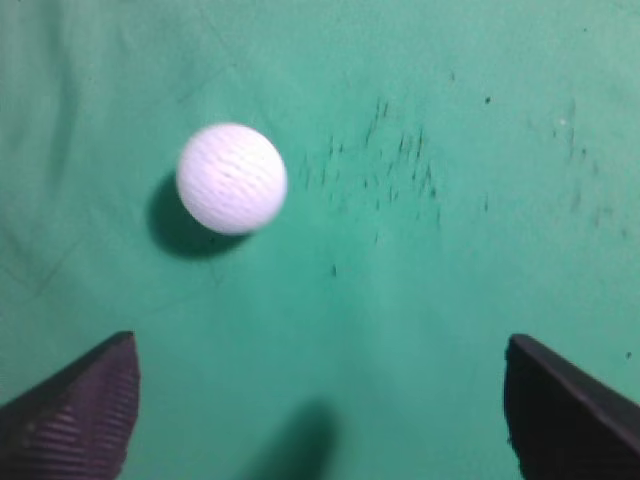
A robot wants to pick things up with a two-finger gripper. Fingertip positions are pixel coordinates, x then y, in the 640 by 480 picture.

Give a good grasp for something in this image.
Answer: [[204, 252], [280, 117]]

